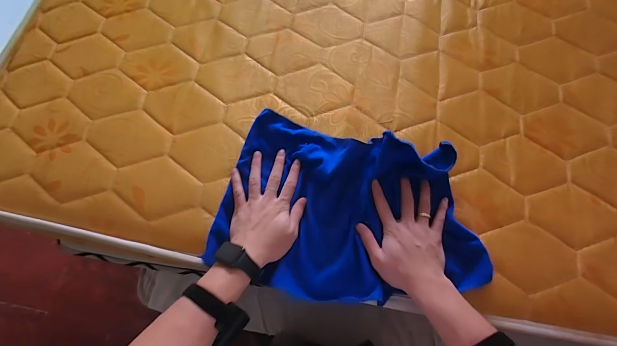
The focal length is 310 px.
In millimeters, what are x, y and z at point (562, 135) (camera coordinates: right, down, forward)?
(447, -66, 543)

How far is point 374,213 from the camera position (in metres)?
0.496

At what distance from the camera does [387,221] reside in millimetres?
484

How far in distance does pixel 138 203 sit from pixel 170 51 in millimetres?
302

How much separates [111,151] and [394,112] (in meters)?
0.500

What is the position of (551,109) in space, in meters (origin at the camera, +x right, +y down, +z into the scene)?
(0.445, -0.116, 0.565)

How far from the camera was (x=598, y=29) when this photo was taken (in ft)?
2.033

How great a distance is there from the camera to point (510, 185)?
1.717ft

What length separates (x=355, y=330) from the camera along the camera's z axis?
3.417 ft

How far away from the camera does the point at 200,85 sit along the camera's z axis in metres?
0.576

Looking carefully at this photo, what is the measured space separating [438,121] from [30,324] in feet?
6.328

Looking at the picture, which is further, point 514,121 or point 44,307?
point 44,307

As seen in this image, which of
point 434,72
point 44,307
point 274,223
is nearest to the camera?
point 274,223

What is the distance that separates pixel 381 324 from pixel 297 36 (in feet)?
3.034

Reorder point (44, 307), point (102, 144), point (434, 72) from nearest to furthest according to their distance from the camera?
point (102, 144) → point (434, 72) → point (44, 307)

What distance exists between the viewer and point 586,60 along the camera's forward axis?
0.609 m

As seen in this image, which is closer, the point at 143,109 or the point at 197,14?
the point at 143,109

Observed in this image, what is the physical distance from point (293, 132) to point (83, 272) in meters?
1.505

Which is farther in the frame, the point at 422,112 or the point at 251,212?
the point at 422,112

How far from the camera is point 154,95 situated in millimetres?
570

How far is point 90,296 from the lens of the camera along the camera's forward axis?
1.520m

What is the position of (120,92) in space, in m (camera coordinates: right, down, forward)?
(-0.347, -0.149, 0.568)

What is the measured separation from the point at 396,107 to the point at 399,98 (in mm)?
20
